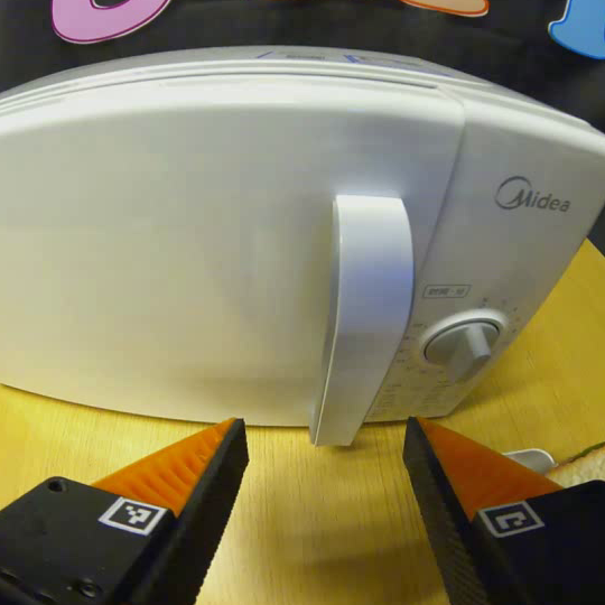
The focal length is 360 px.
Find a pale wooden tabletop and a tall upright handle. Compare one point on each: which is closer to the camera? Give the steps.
Pale wooden tabletop: at (307, 528), depth ~ 18.0 cm
Tall upright handle: at (365, 315), depth ~ 9.3 cm
Depths: 9.3 < 18.0
Closer to the camera: tall upright handle
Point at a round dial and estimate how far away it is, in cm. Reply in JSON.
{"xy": [464, 340], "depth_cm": 14.4}
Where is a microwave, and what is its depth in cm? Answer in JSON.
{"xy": [195, 248], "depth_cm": 10.8}
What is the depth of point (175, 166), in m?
0.09
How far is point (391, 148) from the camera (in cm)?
8.6
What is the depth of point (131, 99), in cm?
7.2
